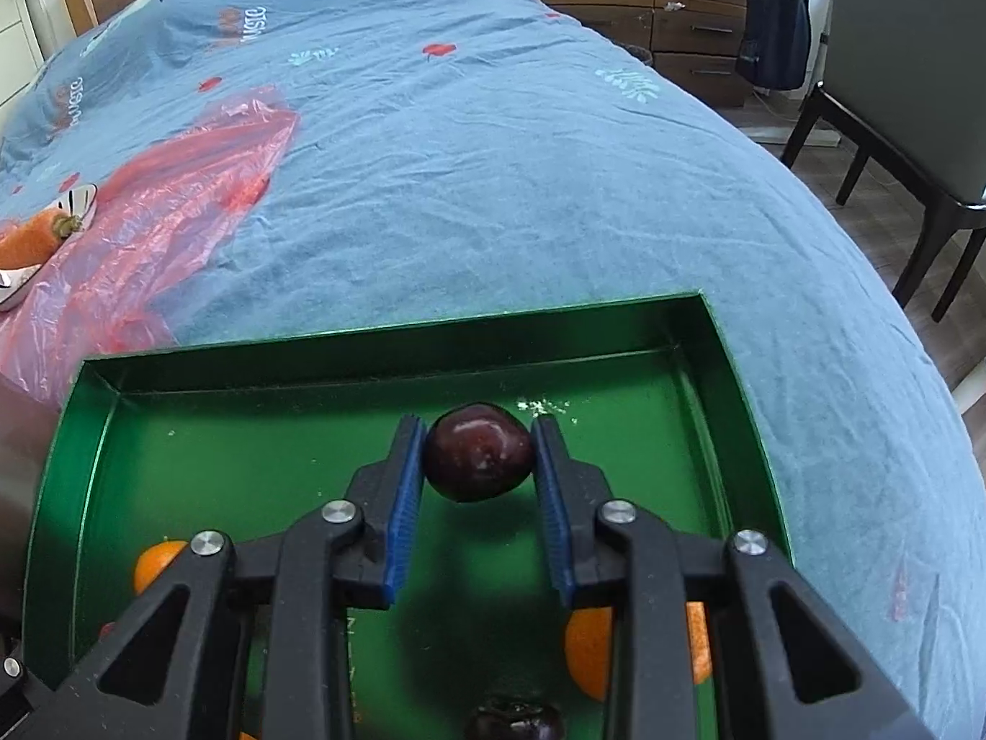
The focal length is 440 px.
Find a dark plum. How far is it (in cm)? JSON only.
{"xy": [480, 451], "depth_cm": 10.5}
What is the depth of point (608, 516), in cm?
7.7
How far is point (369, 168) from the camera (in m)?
0.280
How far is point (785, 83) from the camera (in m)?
1.008
